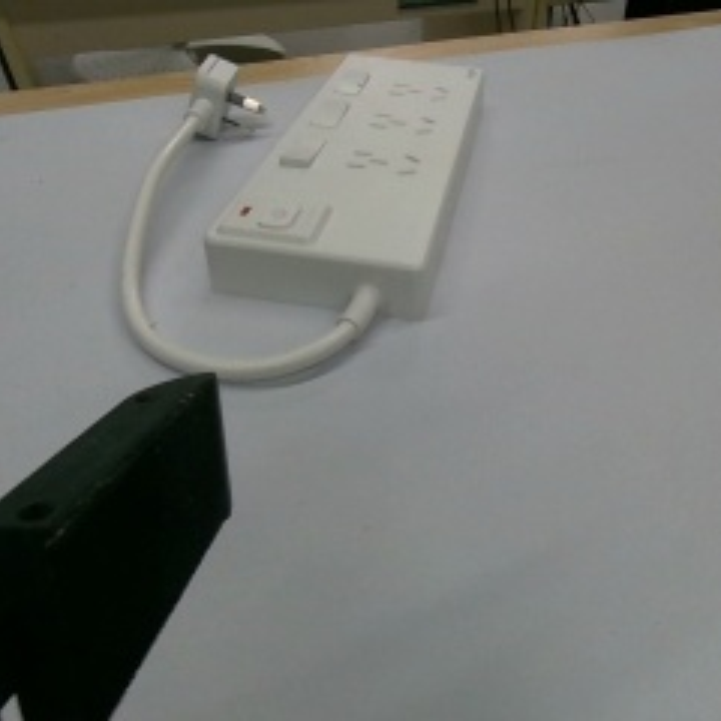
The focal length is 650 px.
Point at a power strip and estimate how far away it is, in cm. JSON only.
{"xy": [331, 220], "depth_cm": 25.9}
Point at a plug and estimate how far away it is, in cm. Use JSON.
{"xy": [217, 70], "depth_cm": 34.5}
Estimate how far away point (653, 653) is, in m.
0.165
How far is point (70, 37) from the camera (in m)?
1.214
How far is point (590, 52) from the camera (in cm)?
50.2
